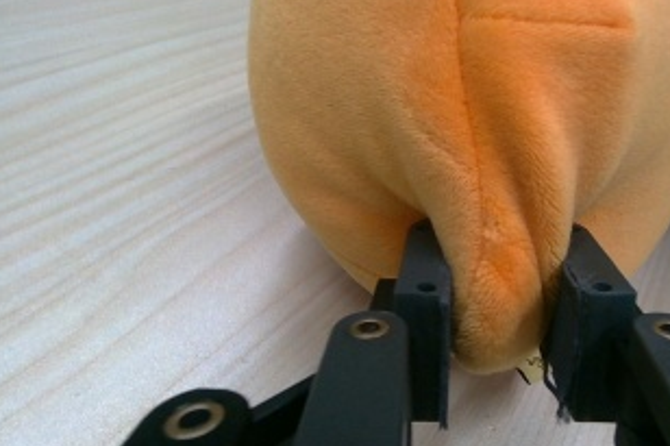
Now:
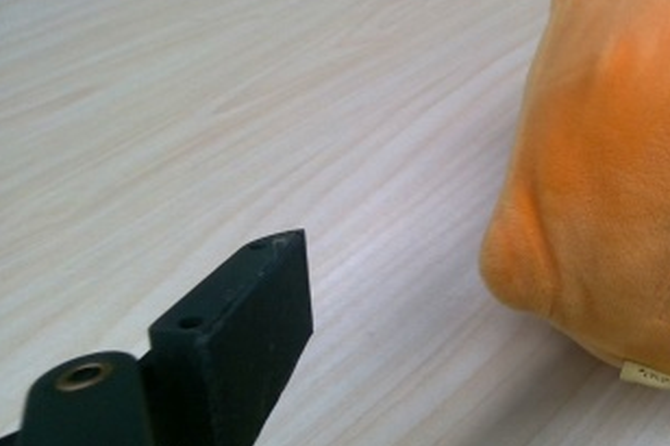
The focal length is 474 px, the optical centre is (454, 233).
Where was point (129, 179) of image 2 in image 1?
out of view
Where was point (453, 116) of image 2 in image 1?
[61, 94]
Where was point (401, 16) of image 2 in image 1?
out of view
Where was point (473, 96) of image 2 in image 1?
[99, 78]
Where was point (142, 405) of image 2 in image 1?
on the gripper
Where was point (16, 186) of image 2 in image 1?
out of view
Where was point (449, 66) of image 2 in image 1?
[75, 47]
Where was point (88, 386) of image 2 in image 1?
on the gripper
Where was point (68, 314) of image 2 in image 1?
out of view
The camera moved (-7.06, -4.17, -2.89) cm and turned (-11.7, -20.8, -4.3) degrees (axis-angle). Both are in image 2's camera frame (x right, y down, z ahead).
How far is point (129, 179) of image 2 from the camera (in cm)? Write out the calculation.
Same point in image 1: out of view, so can't triangulate
Depth ≈ 20.7 cm
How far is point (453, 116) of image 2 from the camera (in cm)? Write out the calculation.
Same point in image 1: (61, 94)
Lens distortion: small
Corrected for the turn = (61, 94) rotated by (11.7, 20.8, 4.3) degrees = (286, -1)
Parallax in x = 286 - 453 = -167 px
Pixels from centre = 286 - 454 = -168 px
Depth = (focal length · move right - pixels from centre · move ahead) / parallax = (474 · (-7.06) - (-168) · (-2.89)) / (-167) = (-3346.44 - 485.52) / (-167) = -3831.96 / (-167) = 22.9 cm
